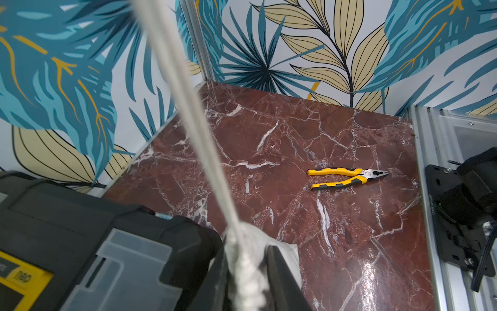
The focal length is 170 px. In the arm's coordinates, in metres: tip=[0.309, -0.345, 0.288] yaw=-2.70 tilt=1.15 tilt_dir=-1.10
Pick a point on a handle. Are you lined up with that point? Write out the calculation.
Handle: at (359, 179)
Where the gripper would land if lowered vertically: (248, 253)
Offset right in the image ≈ 0.235 m
Offset up in the image ≈ 0.188 m
Image right, in the arm's axes = (cos(yaw), sin(yaw)) = (cos(-2.70), sin(-2.70)) = (-0.904, -0.427)
Image up, in the arm's axes = (-sin(yaw), cos(yaw)) = (0.427, -0.904)
Move = offset right × image right + offset up × image up = 0.235 × (-0.904, -0.427) + 0.188 × (0.427, -0.904) = (-0.132, -0.270) m
Goal = tip + move = (0.309, -0.345) + (-0.132, -0.270) = (0.177, -0.615) m
Length of the move = √((-0.132)² + (-0.270)²) = 0.301 m
Lined up (within 0.02 m)? 0.301 ≥ 0.02, so no
